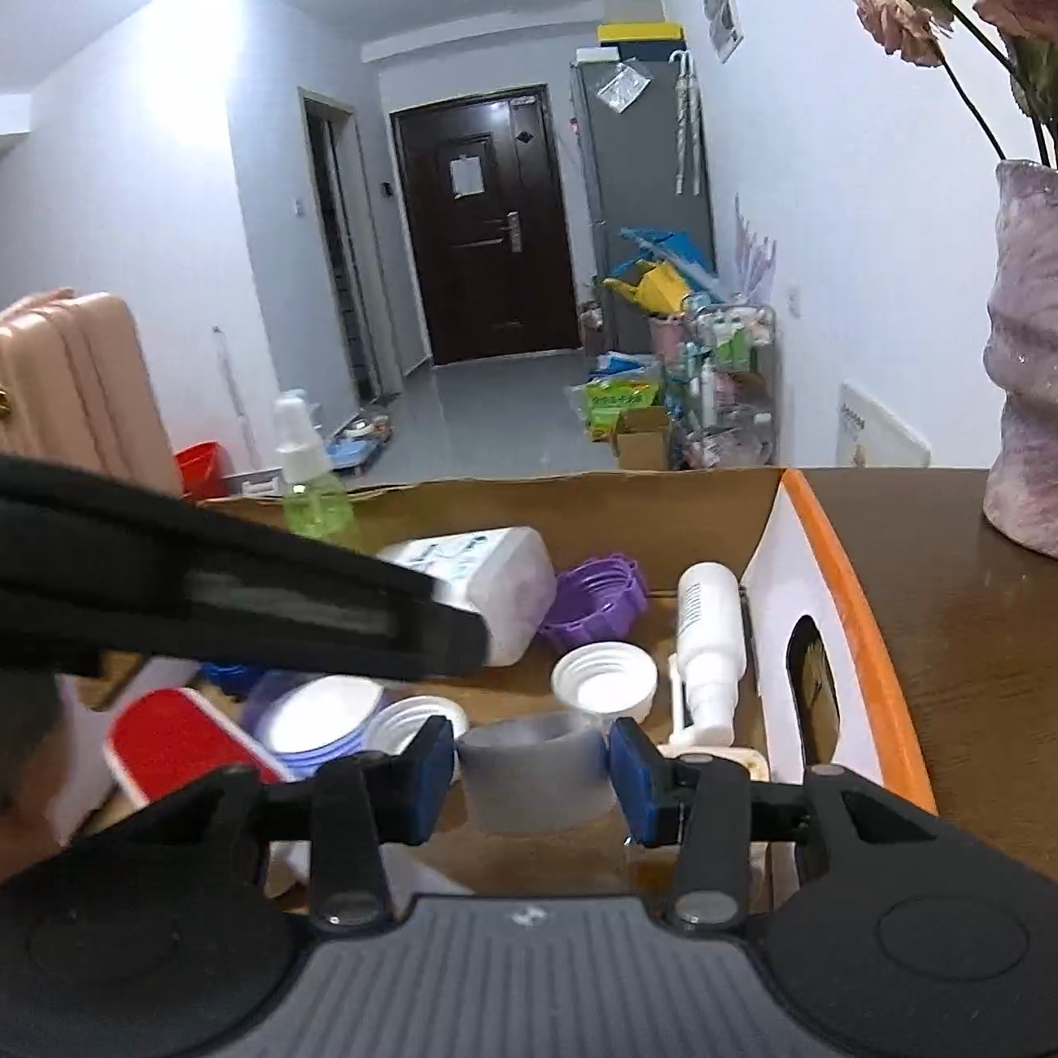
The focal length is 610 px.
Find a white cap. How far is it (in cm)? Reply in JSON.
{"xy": [603, 680], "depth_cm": 23.6}
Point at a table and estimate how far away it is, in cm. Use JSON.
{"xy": [1018, 692], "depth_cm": 20.6}
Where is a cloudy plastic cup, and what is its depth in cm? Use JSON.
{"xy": [534, 770], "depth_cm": 13.0}
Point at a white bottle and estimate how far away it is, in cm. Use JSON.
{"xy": [709, 644], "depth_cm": 23.1}
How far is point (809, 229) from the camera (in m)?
1.189
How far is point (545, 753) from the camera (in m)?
0.130
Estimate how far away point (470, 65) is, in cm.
319.1
